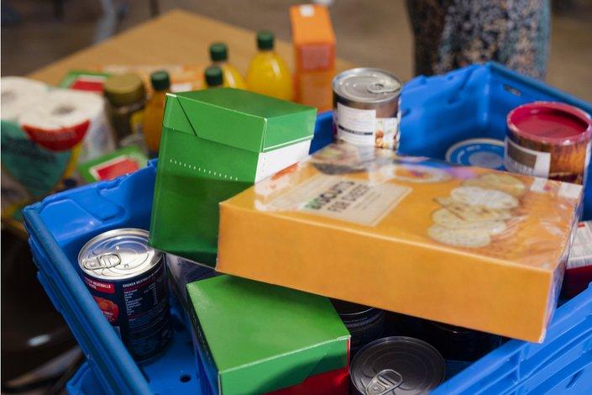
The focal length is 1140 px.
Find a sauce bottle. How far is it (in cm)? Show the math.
Position in the image: (155, 110)
Edge pixels: (150, 152), (161, 70)
Apparent size = sqrt((161 - 150)^2 + (152 - 70)^2) = 83 px
True size ≈ 9.9 cm
Depth = focal length * true size / apparent size = 1140 * 9.9 / 83 = 136.0 cm
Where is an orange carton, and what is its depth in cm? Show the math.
Position in the image: (408, 238)
Edge pixels: (222, 215), (567, 253)
Apparent size = sqrt((567 - 222)^2 + (253 - 215)^2) = 347 px
True size ≈ 26.5 cm
Depth = focal length * true size / apparent size = 1140 * 26.5 / 347 = 87.1 cm
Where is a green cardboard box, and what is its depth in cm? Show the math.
Position in the image: (218, 160)
Edge pixels: (149, 243), (272, 98)
Apparent size = sqrt((272 - 149)^2 + (243 - 98)^2) = 190 px
True size ≈ 15.6 cm
Depth = focal length * true size / apparent size = 1140 * 15.6 / 190 = 93.6 cm
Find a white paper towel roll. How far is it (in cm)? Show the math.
Position in the image: (70, 123)
Edge pixels: (21, 113), (111, 133)
Apparent size = sqrt((111 - 21)^2 + (133 - 113)^2) = 92 px
True size ≈ 10.7 cm
Depth = focal length * true size / apparent size = 1140 * 10.7 / 92 = 132.6 cm
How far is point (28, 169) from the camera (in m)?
1.318
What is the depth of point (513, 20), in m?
1.519
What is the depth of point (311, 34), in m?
1.438
